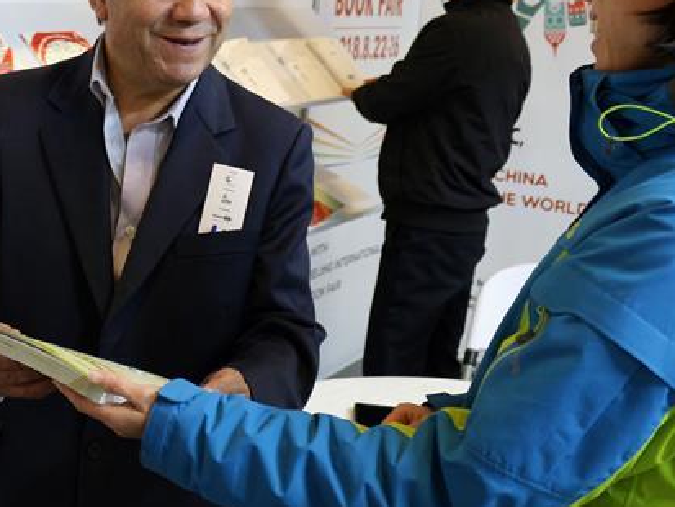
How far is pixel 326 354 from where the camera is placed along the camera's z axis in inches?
197

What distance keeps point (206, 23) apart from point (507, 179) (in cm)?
397

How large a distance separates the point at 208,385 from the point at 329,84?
8.00 ft

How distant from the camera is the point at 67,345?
5.19ft

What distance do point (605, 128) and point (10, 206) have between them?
86 centimetres

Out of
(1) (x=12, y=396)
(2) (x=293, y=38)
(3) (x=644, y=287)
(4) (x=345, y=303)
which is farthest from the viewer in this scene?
(4) (x=345, y=303)

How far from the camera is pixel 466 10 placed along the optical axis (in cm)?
371

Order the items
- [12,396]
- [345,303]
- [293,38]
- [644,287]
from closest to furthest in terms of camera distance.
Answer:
[644,287] → [12,396] → [293,38] → [345,303]

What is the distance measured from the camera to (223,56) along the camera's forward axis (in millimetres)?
3312

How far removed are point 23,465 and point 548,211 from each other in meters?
4.04

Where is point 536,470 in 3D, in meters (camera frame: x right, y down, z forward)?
(0.16, 0.17, 0.94)

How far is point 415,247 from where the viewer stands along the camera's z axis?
12.6ft

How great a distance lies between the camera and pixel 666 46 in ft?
3.30

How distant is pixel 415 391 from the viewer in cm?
244

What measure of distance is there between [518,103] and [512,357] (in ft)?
9.64

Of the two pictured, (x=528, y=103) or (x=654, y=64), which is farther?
(x=528, y=103)

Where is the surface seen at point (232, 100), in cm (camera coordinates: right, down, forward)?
(-15, -23, 167)

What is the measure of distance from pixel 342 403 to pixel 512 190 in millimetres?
3254

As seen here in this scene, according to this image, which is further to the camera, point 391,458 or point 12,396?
point 12,396

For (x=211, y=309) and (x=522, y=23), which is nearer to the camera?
(x=211, y=309)

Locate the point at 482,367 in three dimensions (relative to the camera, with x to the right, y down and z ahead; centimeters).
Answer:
(14, 11, 111)

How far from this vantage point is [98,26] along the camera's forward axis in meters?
2.97

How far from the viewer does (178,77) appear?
158 centimetres
